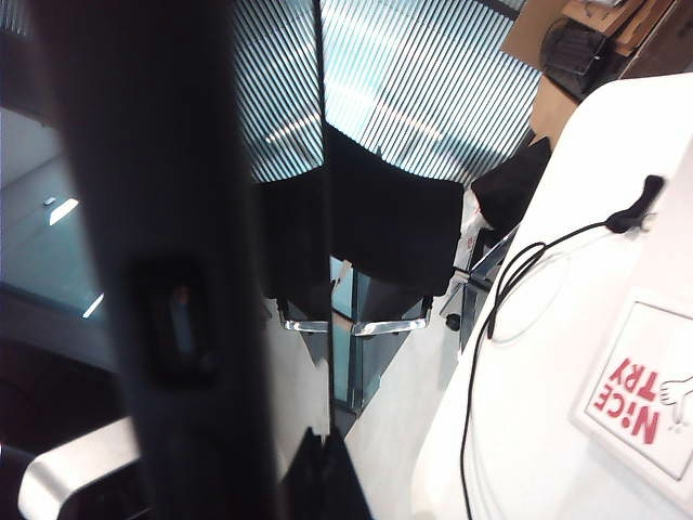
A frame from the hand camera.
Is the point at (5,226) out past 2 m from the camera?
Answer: Yes
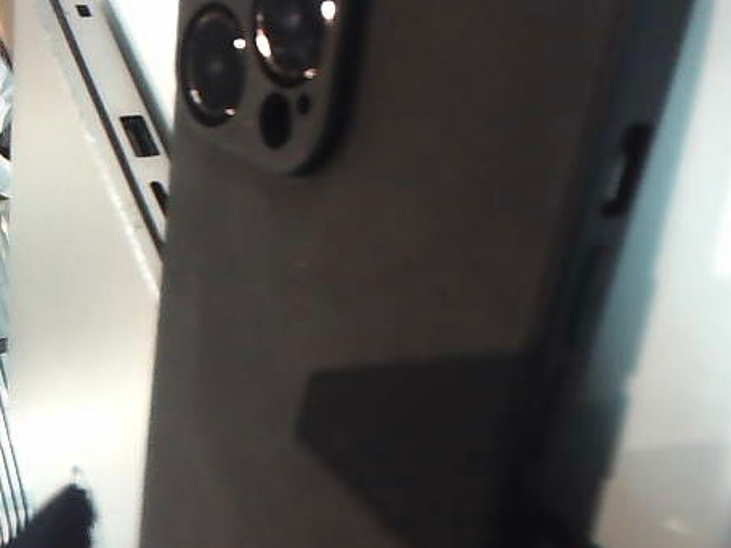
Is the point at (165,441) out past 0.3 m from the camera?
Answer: No
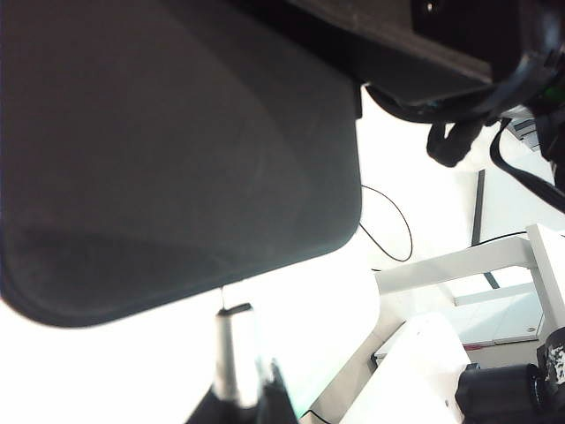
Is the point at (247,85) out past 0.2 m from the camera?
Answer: No
